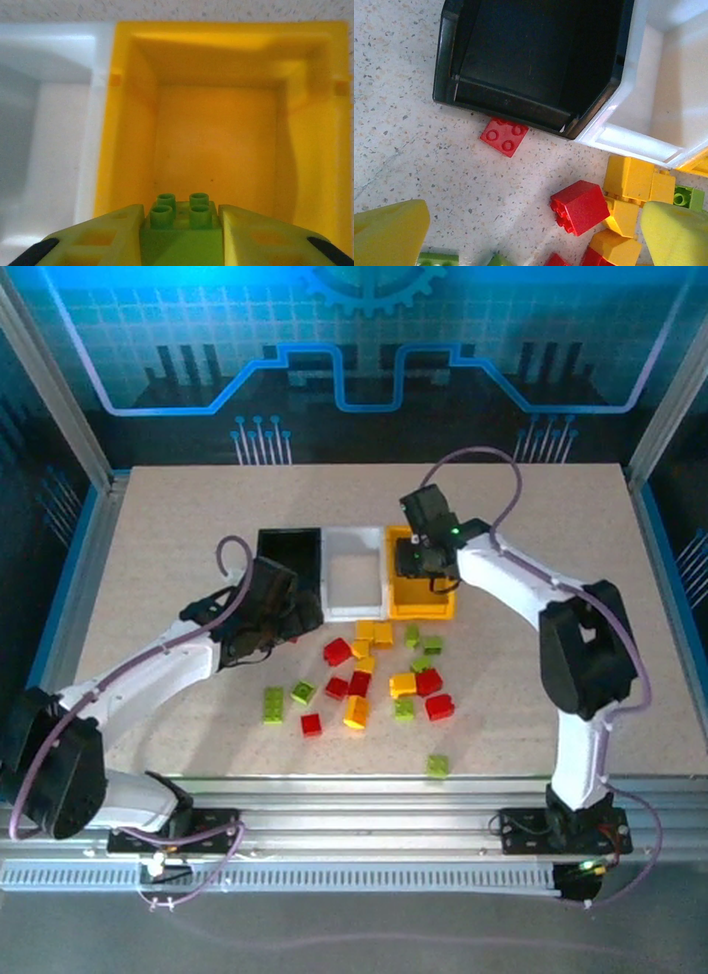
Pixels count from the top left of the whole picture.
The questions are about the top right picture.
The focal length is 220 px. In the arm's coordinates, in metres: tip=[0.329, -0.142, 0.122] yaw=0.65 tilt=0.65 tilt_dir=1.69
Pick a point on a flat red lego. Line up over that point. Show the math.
Flat red lego: at (504, 137)
Spot straight below the gripper: (491, 179)
Error right in the image ≈ 0.007 m
Error up in the image ≈ 0.037 m
Image right, in the arm's axes = (cos(yaw), sin(yaw)) = (cos(0.65), sin(0.65)) = (0.796, 0.605)
Image up, in the arm's axes = (-sin(yaw), cos(yaw)) = (-0.605, 0.796)
Move = error right × image right + error up × image up = 0.007 × (0.796, 0.605) + 0.037 × (-0.605, 0.796) = (-0.017, 0.034) m
Target = tip + move = (0.329, -0.142) + (-0.017, 0.034) = (0.312, -0.108) m
Distance to move = √((-0.017)² + 0.034²) = 0.038 m
Lined up to begin with (within 0.02 m)? 0.038 ≥ 0.02, so no
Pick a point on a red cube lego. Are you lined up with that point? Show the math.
Red cube lego: at (581, 206)
Spot straight below the gripper: (491, 179)
Error right in the image ≈ 0.072 m
Error up in the image ≈ -0.024 m
Image right, in the arm's axes = (cos(yaw), sin(yaw)) = (cos(0.65), sin(0.65)) = (0.796, 0.605)
Image up, in the arm's axes = (-sin(yaw), cos(yaw)) = (-0.605, 0.796)
Move = error right × image right + error up × image up = 0.072 × (0.796, 0.605) + (-0.024) × (-0.605, 0.796) = (0.072, 0.024) m
Target = tip + move = (0.329, -0.142) + (0.072, 0.024) = (0.401, -0.118) m
Distance to move = √(0.072² + 0.024²) = 0.076 m
Lined up (within 0.02 m)? 0.076 ≥ 0.02, so no
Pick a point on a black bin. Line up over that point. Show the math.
Black bin: at (531, 55)
Spot straight below the gripper: (491, 179)
Error right in the image ≈ 0.036 m
Error up in the image ≈ 0.118 m
Image right, in the arm's axes = (cos(yaw), sin(yaw)) = (cos(0.65), sin(0.65)) = (0.796, 0.605)
Image up, in the arm's axes = (-sin(yaw), cos(yaw)) = (-0.605, 0.796)
Move = error right × image right + error up × image up = 0.036 × (0.796, 0.605) + 0.118 × (-0.605, 0.796) = (-0.043, 0.116) m
Target = tip + move = (0.329, -0.142) + (-0.043, 0.116) = (0.286, -0.026) m
Distance to move = √((-0.043)² + 0.116²) = 0.124 m
Lined up to begin with (within 0.02 m)? 0.124 ≥ 0.02, so no
